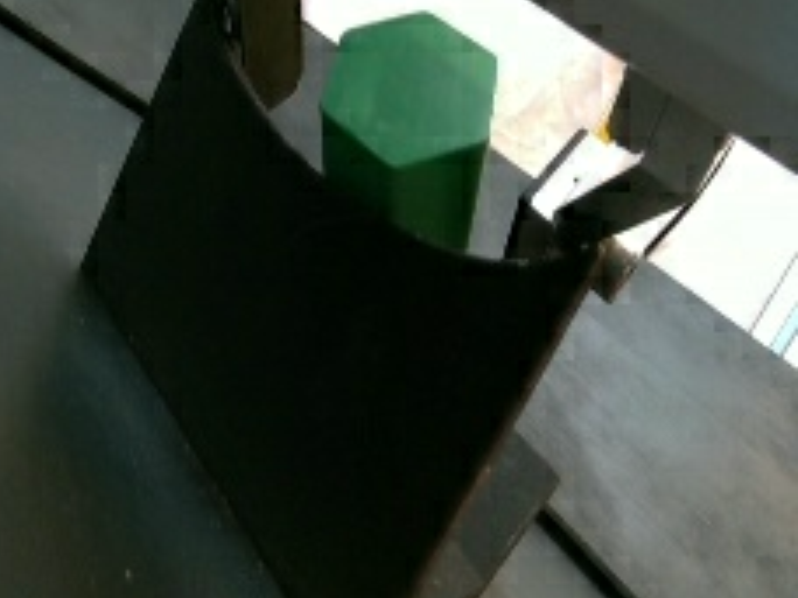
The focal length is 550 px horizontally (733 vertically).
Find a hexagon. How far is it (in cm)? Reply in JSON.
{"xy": [407, 103], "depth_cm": 11.6}
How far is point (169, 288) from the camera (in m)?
0.142
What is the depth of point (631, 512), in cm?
29.6
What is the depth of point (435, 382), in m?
0.102
